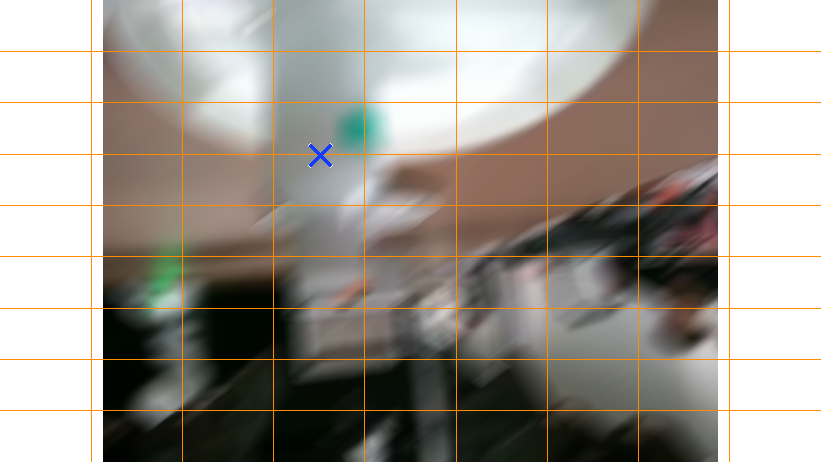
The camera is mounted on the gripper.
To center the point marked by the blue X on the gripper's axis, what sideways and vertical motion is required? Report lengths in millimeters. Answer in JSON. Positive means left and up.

{"left_mm": 24, "up_mm": 82}

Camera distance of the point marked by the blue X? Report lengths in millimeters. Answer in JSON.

{"result_mm": 131}

